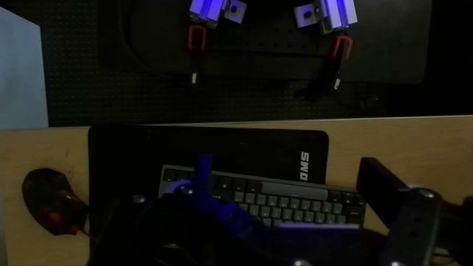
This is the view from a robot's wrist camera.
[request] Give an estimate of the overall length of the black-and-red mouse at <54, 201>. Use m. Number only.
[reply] 0.118
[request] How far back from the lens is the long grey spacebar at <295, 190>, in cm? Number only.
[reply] 45.2
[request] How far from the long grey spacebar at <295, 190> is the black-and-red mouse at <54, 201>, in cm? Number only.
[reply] 37.5
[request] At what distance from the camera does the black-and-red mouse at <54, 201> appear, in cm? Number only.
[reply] 40.9
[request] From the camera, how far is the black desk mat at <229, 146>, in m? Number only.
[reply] 0.456
